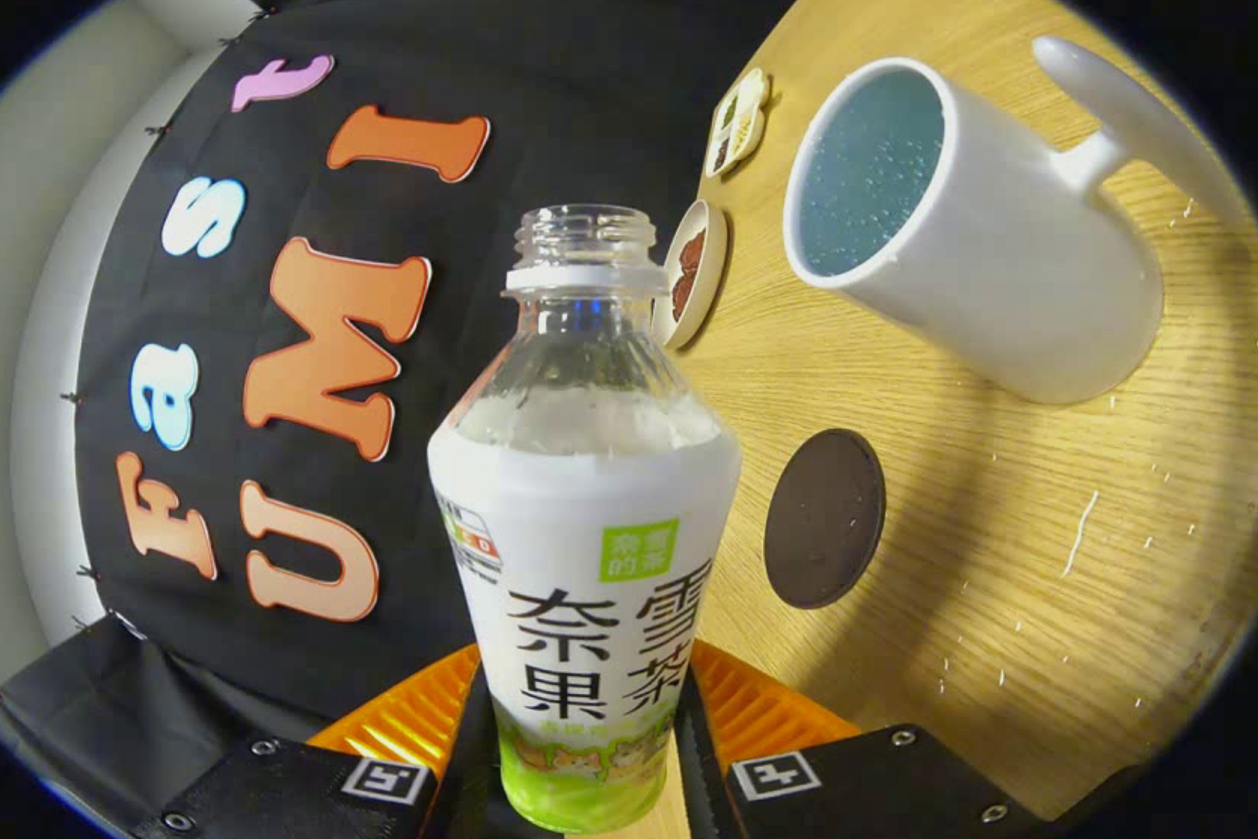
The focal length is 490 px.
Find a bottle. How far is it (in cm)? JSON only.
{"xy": [584, 536], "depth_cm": 7.3}
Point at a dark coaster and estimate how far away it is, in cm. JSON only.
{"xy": [825, 518], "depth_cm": 19.8}
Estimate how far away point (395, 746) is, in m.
0.079
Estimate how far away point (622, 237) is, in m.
0.081
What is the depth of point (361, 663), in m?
0.780
